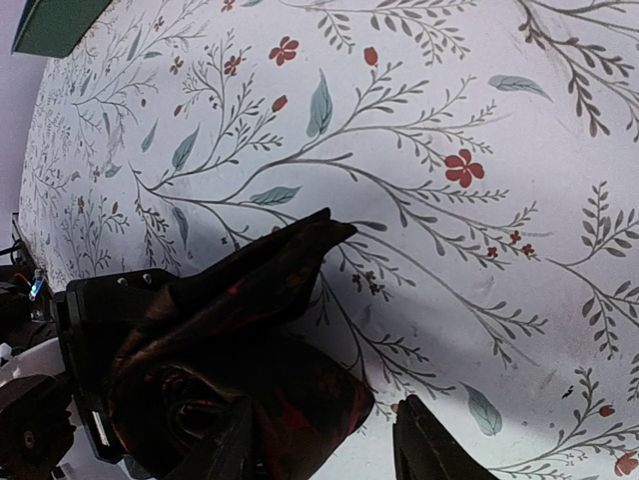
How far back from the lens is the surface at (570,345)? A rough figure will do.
96 mm.
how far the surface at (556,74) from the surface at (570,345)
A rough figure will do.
99 mm.
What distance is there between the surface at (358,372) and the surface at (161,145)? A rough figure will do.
182 mm.
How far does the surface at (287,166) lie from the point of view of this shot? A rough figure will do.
153 mm.
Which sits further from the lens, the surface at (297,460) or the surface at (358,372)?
The surface at (358,372).
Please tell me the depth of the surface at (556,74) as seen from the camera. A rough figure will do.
95 mm.
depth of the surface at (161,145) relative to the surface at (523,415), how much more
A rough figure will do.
99 mm.
